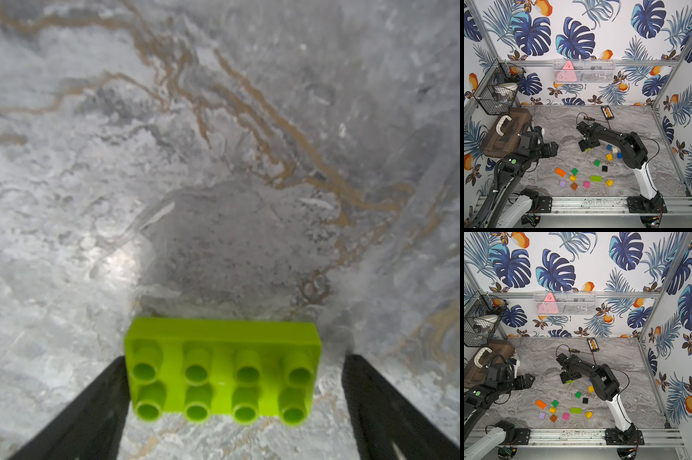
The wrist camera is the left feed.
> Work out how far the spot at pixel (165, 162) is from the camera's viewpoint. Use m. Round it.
0.07 meters
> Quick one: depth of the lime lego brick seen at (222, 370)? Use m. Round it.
0.09 meters
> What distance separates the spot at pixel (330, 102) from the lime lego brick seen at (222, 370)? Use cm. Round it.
8 centimeters
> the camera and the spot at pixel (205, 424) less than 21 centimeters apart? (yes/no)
Yes
